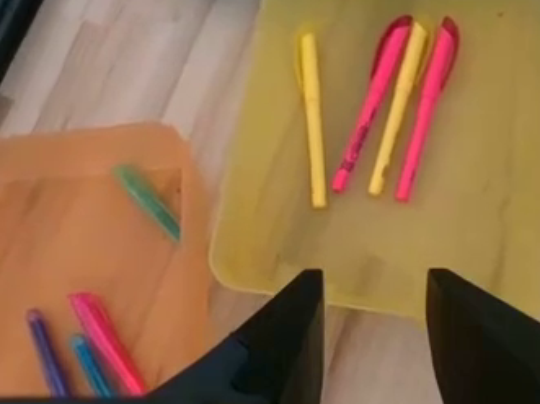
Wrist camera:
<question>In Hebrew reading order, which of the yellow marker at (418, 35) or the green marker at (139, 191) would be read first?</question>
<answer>the yellow marker</answer>
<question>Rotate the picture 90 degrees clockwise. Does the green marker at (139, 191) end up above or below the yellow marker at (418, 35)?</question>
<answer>above</answer>
